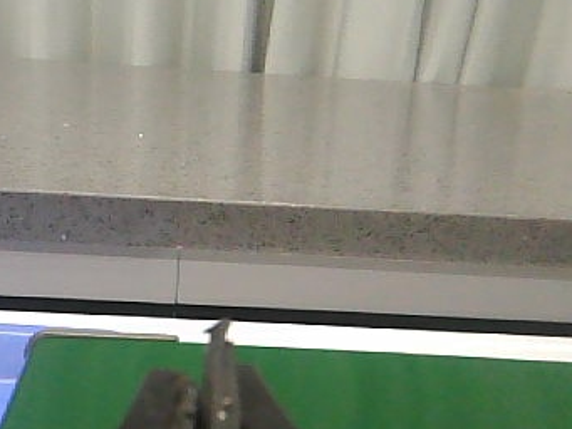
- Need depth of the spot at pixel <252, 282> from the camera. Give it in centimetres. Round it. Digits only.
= 62
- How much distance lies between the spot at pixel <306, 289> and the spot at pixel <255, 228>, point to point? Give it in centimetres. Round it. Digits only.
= 6
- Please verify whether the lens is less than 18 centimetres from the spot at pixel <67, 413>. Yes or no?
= No.
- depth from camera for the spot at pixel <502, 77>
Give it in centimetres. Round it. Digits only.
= 119
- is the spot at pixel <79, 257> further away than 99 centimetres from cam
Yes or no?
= No.
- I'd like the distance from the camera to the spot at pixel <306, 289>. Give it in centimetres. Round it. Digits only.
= 62
